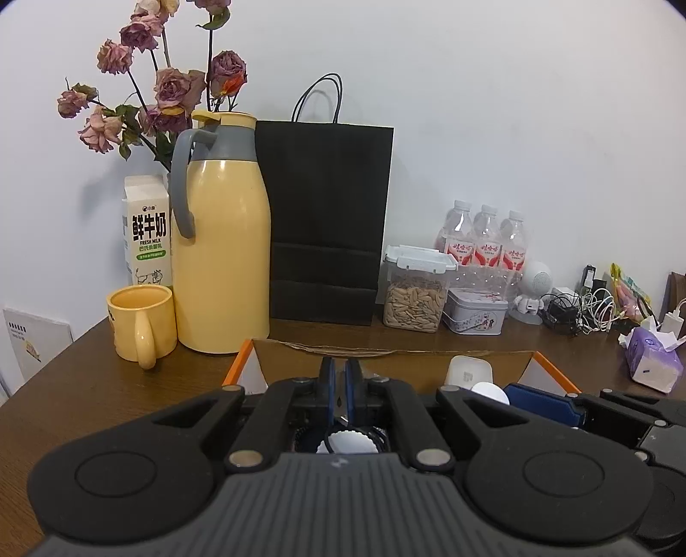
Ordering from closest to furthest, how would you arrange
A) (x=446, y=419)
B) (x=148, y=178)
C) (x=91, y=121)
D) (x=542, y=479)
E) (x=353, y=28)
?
1. (x=542, y=479)
2. (x=446, y=419)
3. (x=91, y=121)
4. (x=148, y=178)
5. (x=353, y=28)

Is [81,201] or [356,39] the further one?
[81,201]

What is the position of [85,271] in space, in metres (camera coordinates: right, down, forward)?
(-0.635, -0.037, 0.610)

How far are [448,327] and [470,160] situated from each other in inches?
12.93

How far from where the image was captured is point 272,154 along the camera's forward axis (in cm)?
46.7

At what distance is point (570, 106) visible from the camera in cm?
51.0

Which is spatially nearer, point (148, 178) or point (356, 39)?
point (148, 178)

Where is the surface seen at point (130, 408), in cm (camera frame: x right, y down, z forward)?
(-22.0, 12.8, 26.4)

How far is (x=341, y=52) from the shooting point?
19.39 inches

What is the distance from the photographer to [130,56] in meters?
0.331

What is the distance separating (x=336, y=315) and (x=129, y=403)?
0.345m

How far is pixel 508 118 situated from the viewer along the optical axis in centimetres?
53.1

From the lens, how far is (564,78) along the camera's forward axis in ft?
1.595

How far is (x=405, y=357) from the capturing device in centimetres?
31.5

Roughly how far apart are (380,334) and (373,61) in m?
0.505

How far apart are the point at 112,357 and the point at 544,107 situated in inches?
35.98

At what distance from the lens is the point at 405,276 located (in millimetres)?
498

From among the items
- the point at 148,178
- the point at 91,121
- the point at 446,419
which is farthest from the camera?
the point at 148,178

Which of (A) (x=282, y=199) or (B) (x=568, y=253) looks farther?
(B) (x=568, y=253)

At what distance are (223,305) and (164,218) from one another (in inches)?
7.61

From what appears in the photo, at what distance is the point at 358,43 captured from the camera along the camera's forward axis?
0.487 metres

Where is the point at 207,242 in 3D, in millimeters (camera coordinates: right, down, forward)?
(-156, -52, 349)

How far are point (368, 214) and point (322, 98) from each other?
0.253 m
